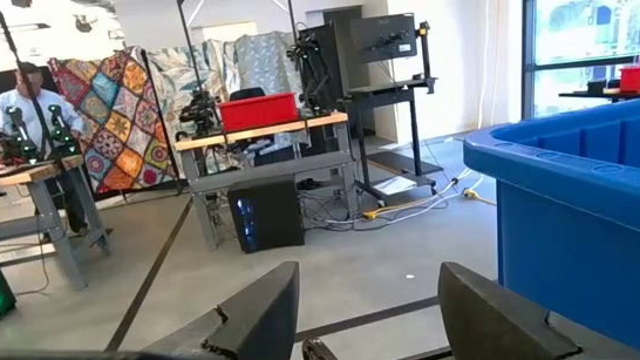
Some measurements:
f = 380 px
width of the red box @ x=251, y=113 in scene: 0.7 feet
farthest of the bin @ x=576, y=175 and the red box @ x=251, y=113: the red box
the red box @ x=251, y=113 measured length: 1.7 feet
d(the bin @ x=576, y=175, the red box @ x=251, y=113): 8.9 feet
